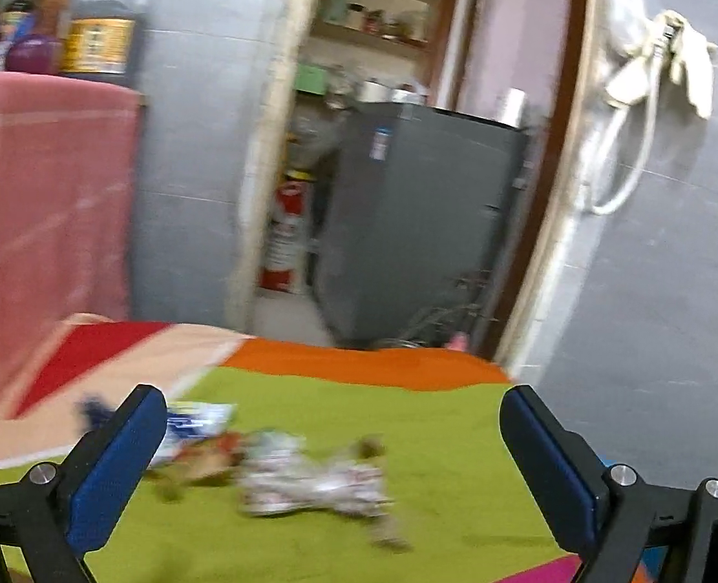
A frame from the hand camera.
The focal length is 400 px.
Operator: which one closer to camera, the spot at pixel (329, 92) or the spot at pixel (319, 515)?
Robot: the spot at pixel (319, 515)
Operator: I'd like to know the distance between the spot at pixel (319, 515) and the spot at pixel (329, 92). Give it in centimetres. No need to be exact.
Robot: around 179 cm
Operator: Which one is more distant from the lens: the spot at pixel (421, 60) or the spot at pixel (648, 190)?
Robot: the spot at pixel (421, 60)
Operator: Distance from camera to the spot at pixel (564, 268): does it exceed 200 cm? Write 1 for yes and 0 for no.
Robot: 0
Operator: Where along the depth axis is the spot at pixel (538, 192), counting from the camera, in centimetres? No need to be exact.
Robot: around 94 cm
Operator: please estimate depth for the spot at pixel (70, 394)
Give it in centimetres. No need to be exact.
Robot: around 23 cm
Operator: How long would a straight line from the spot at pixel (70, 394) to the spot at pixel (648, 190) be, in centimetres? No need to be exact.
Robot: around 108 cm
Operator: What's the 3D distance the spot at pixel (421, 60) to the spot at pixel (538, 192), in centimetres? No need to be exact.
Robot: around 135 cm
